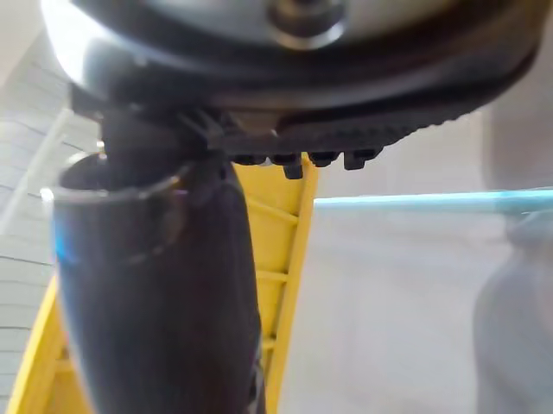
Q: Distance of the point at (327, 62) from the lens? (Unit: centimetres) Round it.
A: 5 cm
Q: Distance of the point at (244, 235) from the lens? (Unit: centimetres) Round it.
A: 6 cm
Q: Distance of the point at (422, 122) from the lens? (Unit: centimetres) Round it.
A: 6 cm
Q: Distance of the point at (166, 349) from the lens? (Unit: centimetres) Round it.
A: 4 cm
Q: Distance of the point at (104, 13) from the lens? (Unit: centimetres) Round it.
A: 4 cm
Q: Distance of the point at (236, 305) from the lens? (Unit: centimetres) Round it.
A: 5 cm
